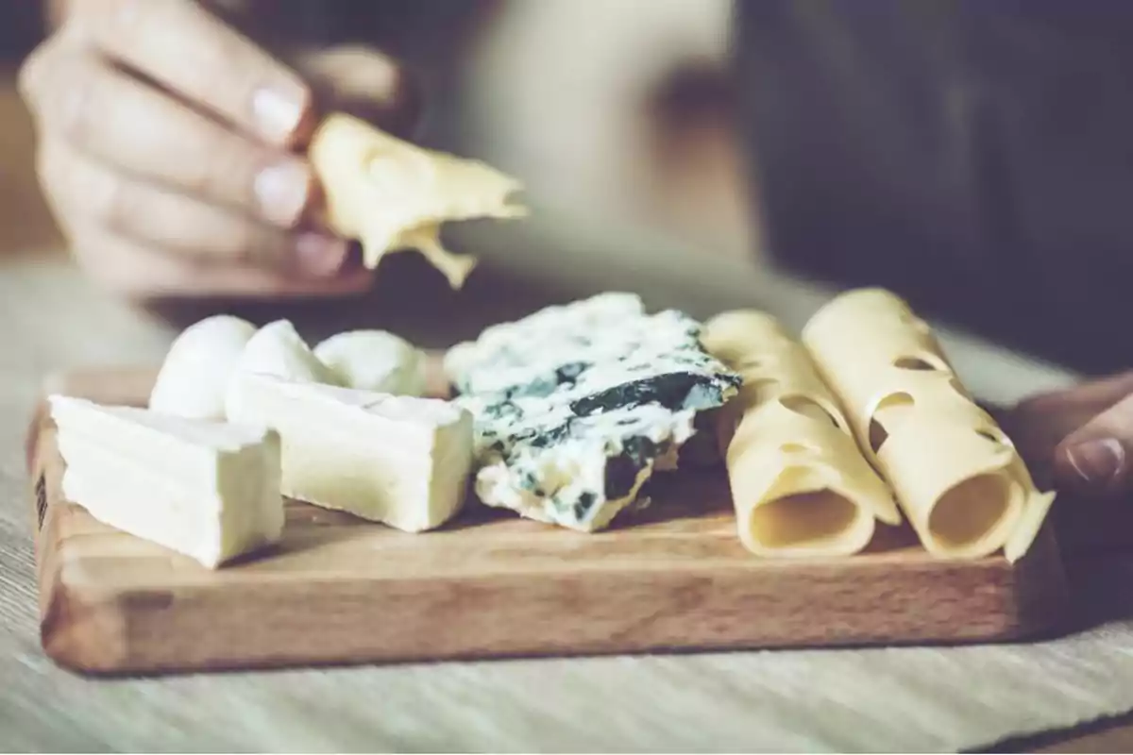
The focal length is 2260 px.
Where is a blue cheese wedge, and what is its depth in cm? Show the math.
Location: (583, 407)
Endpoints: (476, 449), (707, 355)
Size in the image = sqrt((707 - 476)^2 + (449 - 355)^2) = 249 px
Actual size ≈ 6.5 cm
Distance from the camera = focal length * actual size / size in the image = 2260 * 6.5 / 249 = 59.0 cm
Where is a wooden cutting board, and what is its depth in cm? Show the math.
Location: (497, 584)
Endpoints: (44, 577), (1067, 600)
Size in the image = sqrt((1067 - 44)^2 + (600 - 577)^2) = 1023 px
Actual size ≈ 24.8 cm
Distance from the camera = focal length * actual size / size in the image = 2260 * 24.8 / 1023 = 54.8 cm
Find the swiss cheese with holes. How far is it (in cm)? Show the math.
Location: (924, 429)
Endpoints: (834, 300), (1018, 558)
Size in the image = sqrt((1018 - 834)^2 + (558 - 300)^2) = 317 px
Actual size ≈ 8.1 cm
Distance from the camera = focal length * actual size / size in the image = 2260 * 8.1 / 317 = 57.7 cm
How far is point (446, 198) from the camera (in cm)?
66.2
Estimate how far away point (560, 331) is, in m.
0.646
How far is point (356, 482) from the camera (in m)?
0.568
